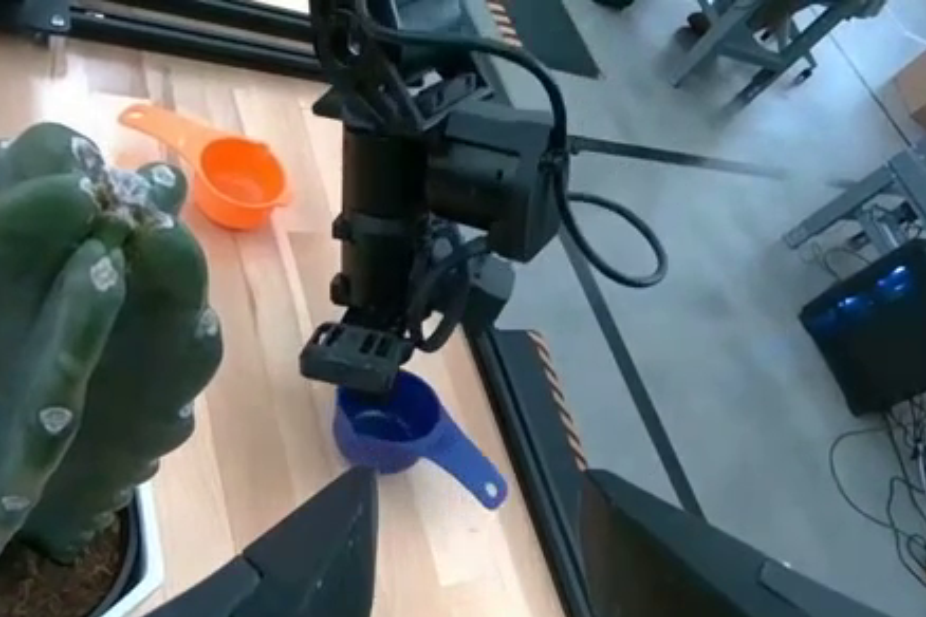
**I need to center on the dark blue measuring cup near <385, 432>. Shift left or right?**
Left

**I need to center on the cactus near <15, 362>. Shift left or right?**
Left

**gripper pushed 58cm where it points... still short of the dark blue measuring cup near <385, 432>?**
No

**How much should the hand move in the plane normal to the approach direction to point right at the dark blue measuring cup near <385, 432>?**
Left: 3.1cm, down: 16.0cm

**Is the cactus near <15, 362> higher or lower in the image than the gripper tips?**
Higher

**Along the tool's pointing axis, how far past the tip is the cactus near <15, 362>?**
1.3cm

